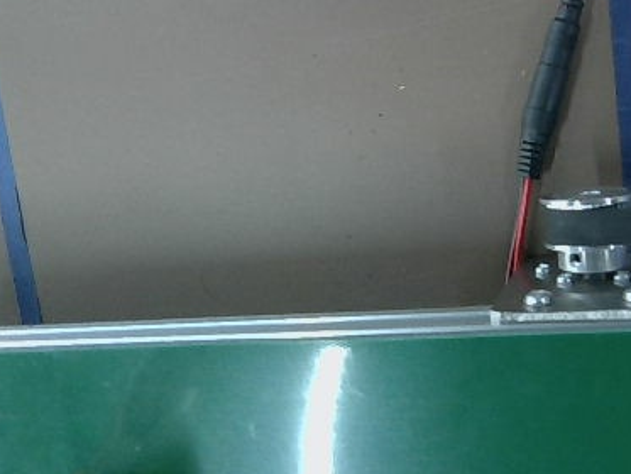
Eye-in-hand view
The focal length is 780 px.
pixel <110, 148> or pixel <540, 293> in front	pixel <540, 293>
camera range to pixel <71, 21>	30.5 centimetres
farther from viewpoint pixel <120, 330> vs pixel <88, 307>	pixel <88, 307>
